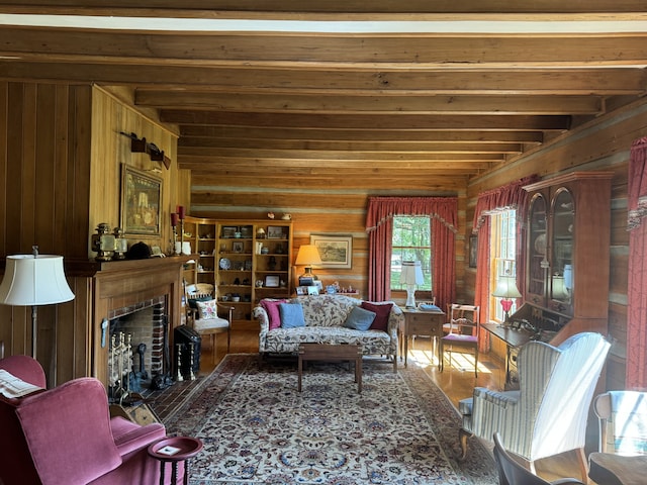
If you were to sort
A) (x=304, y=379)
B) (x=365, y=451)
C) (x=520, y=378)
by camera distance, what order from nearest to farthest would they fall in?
1. (x=520, y=378)
2. (x=365, y=451)
3. (x=304, y=379)

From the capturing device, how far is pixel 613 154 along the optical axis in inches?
142

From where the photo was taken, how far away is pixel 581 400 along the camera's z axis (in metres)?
2.73

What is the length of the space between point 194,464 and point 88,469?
1131mm

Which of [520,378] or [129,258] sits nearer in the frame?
[520,378]

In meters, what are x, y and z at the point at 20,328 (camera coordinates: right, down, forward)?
(-2.47, 0.71, 3.42)

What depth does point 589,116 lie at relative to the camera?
3990 millimetres

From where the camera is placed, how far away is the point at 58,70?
3363 millimetres

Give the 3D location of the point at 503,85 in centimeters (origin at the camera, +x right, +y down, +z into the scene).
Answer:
(145, -126, 337)

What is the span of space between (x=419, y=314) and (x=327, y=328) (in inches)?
50.1

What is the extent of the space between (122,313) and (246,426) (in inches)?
60.8

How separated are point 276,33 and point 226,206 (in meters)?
5.56

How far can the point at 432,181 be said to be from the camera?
7629 millimetres

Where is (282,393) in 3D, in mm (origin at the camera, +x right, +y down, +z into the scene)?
(-432, 1595, 4426)

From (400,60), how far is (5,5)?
7.39 feet

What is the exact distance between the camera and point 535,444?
2658 millimetres

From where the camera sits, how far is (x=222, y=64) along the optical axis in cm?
289

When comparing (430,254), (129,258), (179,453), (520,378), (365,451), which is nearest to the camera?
(179,453)

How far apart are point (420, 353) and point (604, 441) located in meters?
3.97

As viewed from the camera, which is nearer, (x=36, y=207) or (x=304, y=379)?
(x=36, y=207)

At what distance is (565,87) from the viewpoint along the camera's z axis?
3.38 meters

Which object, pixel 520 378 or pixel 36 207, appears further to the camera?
pixel 36 207

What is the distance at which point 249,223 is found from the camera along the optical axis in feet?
25.5
